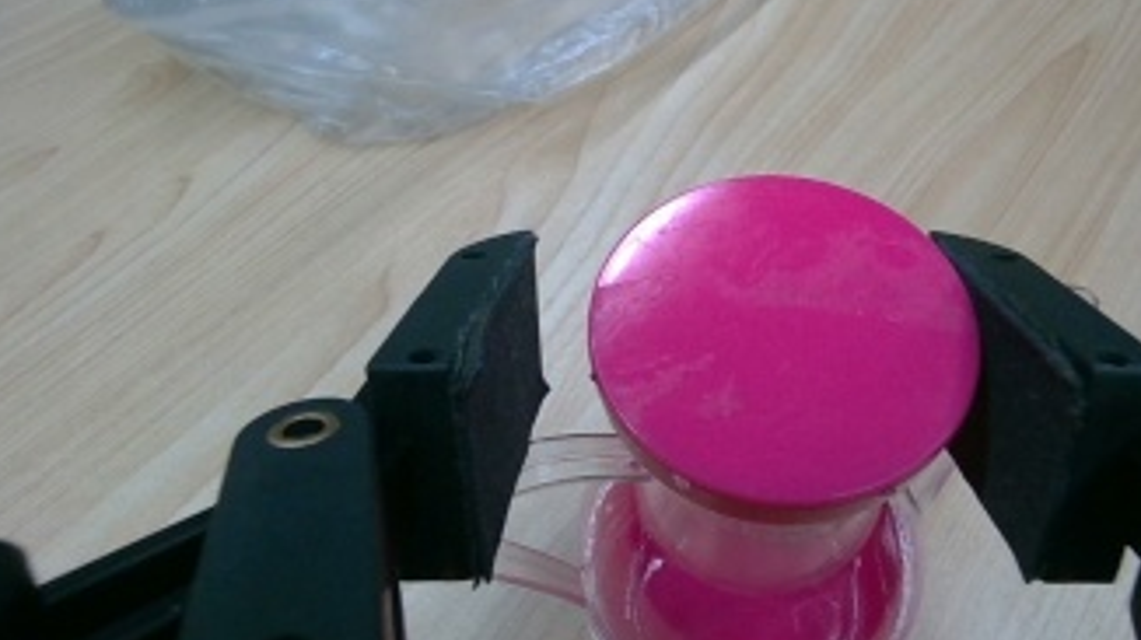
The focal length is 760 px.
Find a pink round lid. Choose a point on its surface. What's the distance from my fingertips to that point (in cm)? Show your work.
Where the fingertips would meet: pixel (736, 300), depth ≈ 11.2 cm
Pink round lid: pixel (785, 326), depth ≈ 8.6 cm
Forward = object depth - fingertip depth = 8.6 - 11.2 = -2.6 cm
Right of the fingertips ≈ 0.3 cm
Down from the fingertips ≈ 0.3 cm
Distance = sqrt(forward^2 + right^2 + down^2) = sqrt((-2.6)^2 + 0.3^2 + 0.3^2) = 2.6 cm
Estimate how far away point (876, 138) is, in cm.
27.0
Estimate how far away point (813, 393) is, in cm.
8.2
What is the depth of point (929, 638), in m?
0.171
